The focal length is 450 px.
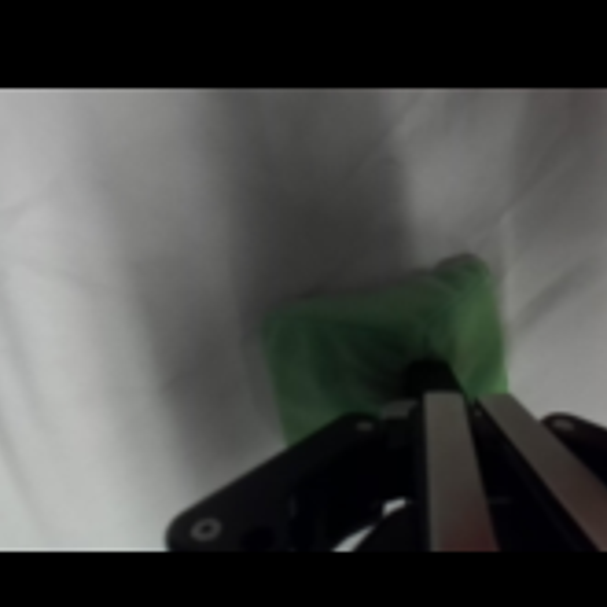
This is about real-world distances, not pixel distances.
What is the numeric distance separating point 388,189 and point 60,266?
13.0 centimetres

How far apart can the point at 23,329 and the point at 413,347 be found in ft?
0.494

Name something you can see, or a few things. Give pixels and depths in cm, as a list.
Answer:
- green triangle [384,340]: 15.3 cm

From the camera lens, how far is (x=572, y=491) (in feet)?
0.248

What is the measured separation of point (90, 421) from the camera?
19.3 cm

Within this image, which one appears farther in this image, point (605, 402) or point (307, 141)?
point (605, 402)

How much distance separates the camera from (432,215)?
0.180 meters

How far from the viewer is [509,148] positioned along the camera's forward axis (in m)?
0.175

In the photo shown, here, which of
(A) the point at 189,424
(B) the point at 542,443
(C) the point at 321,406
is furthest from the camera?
(A) the point at 189,424

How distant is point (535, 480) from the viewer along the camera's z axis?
8.1cm

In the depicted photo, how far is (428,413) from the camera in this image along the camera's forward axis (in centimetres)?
10.7

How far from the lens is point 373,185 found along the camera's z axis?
0.580 ft

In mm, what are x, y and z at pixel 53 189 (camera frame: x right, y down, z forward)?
(-91, -42, 174)

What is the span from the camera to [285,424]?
0.179 metres

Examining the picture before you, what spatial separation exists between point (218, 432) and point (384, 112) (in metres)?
0.148

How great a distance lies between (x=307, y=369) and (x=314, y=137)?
0.290 ft

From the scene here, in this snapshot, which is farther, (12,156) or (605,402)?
(605,402)

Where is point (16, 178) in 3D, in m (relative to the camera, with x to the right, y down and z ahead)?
(-0.103, -0.045, 0.173)
